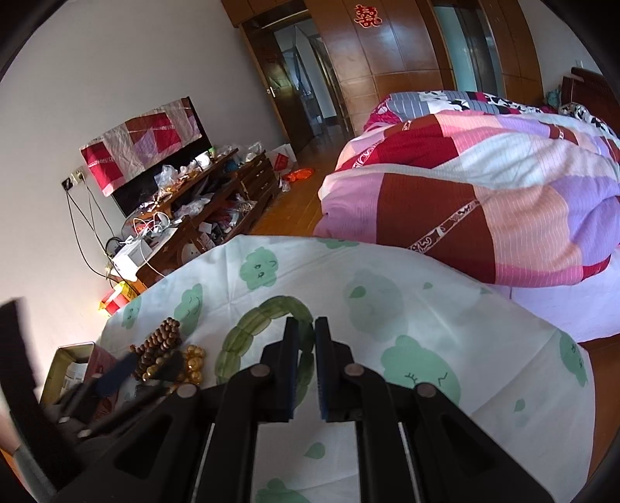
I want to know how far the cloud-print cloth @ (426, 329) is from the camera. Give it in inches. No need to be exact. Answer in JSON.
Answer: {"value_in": 5}
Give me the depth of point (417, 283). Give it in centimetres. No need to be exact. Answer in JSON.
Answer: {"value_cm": 16}
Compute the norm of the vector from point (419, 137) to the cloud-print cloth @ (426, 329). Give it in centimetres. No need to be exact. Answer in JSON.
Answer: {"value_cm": 54}
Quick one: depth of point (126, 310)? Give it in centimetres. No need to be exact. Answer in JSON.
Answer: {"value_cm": 27}
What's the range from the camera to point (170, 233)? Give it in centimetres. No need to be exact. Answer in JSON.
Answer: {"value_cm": 103}
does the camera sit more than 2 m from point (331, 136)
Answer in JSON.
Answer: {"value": true}
